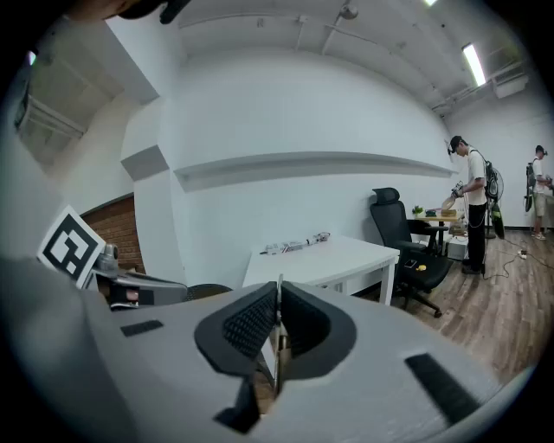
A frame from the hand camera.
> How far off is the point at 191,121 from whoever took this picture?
approx. 31.7 in
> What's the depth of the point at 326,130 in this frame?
approx. 37.9 in
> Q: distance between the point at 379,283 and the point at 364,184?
approx. 45.9 in
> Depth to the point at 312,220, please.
approx. 44.3 in
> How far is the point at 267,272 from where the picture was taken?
approx. 24.9 in
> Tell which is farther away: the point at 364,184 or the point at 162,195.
the point at 364,184
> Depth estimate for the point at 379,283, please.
approx. 48.3 in
